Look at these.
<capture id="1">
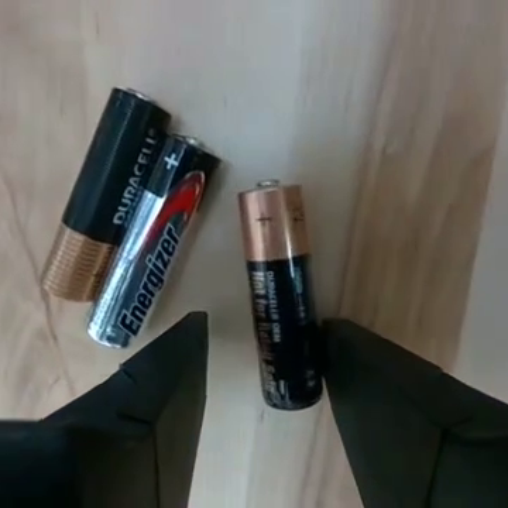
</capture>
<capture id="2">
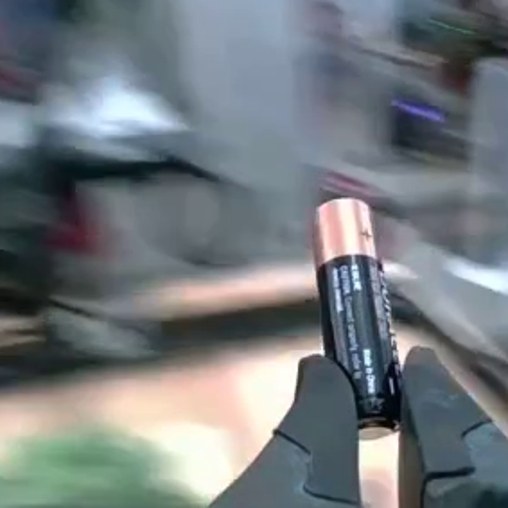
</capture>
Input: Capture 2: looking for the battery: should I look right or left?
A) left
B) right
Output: B
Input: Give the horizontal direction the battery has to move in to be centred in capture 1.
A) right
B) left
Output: A
